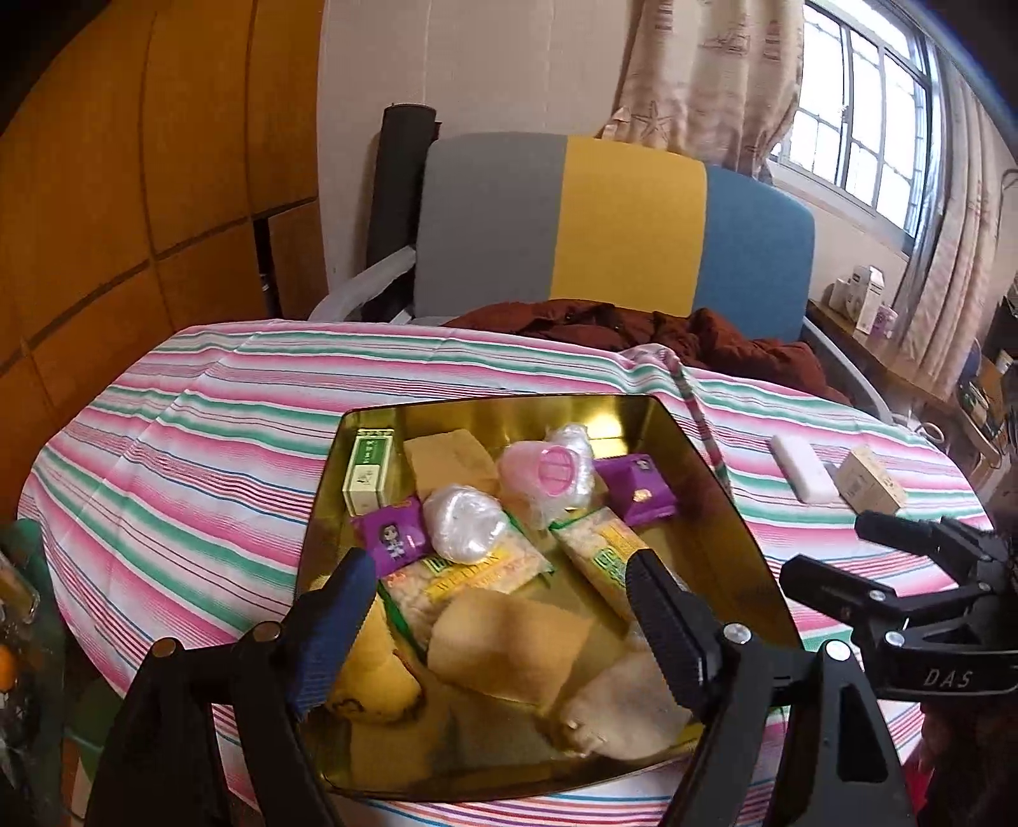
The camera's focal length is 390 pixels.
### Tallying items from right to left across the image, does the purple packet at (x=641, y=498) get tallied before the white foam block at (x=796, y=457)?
No

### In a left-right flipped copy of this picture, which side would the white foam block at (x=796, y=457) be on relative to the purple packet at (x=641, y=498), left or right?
Left

